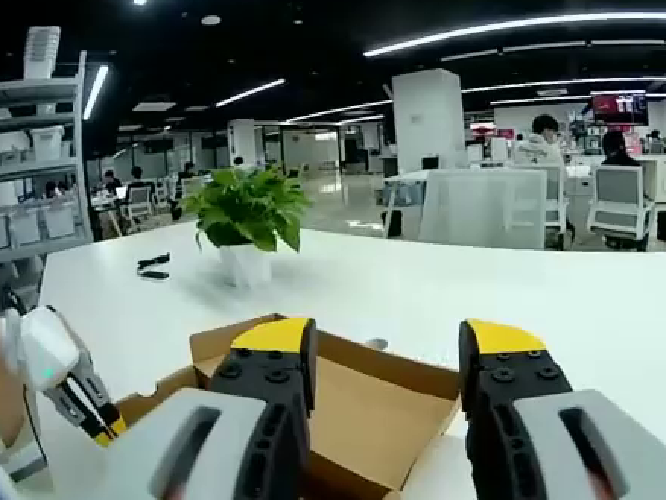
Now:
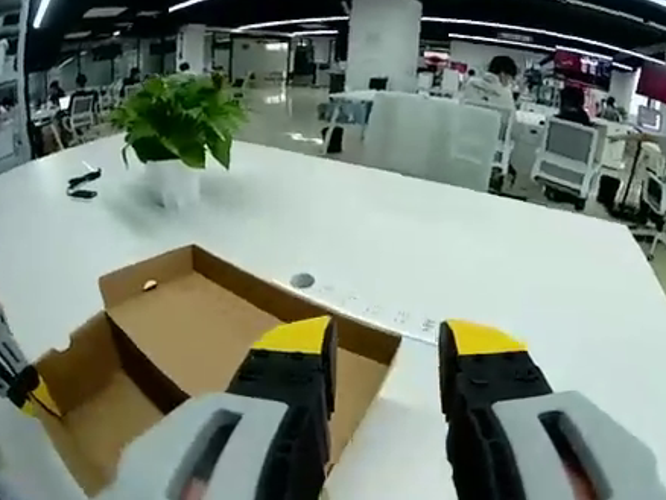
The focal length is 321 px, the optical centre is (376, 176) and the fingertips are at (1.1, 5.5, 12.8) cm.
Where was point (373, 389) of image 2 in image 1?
[439, 422]
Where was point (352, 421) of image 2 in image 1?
[417, 448]
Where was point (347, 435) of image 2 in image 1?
[412, 459]
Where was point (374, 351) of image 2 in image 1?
[437, 388]
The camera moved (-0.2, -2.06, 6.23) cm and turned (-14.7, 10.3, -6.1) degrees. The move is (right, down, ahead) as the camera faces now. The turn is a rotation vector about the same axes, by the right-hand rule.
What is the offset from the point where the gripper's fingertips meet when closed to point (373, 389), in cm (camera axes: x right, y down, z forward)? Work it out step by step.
In image 1: (439, 422)
Lens distortion: too large to triangulate
Depth by eye ≈ 24.9 cm
Right of the camera ≈ -0.3 cm
Down from the camera ≈ 19.7 cm
From the fingertips = (right, down, depth) − fingertips = (-0.3, 19.7, 24.9) − (1.1, 5.5, 12.8) = (-1.4, 14.2, 12.1) cm
Between the fingers? no
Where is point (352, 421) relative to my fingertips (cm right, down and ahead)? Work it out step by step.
In image 1: (417, 448)
Lens distortion: too large to triangulate
Depth by eye ≈ 20.9 cm
Right of the camera ≈ -2.0 cm
Down from the camera ≈ 20.4 cm
From the fingertips = (right, down, depth) − fingertips = (-2.0, 20.4, 20.9) − (1.1, 5.5, 12.8) = (-3.1, 14.9, 8.1) cm
Between the fingers? no
